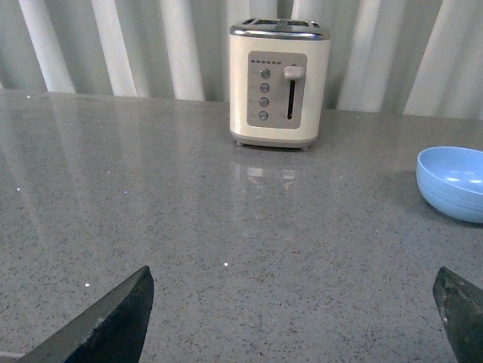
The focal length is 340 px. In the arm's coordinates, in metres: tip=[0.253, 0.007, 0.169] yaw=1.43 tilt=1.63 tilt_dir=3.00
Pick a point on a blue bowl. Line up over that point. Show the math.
Blue bowl: at (472, 199)
Going straight down, the gripper lands: below the image
Error right in the image ≈ 0.225 m
Error up in the image ≈ 0.245 m
Image right, in the arm's axes = (cos(yaw), sin(yaw)) = (cos(1.43), sin(1.43)) = (0.140, 0.990)
Image up, in the arm's axes = (-sin(yaw), cos(yaw)) = (-0.990, 0.140)
Move = error right · image right + error up · image up = 0.225 · (0.140, 0.990) + 0.245 · (-0.990, 0.140) = (-0.211, 0.257) m
Target = tip + move = (0.253, 0.007) + (-0.211, 0.257) = (0.042, 0.264) m
Length of the move = √((-0.211)² + 0.257²) = 0.333 m
Already lined up (within 0.02 m)? 0.333 ≥ 0.02, so no
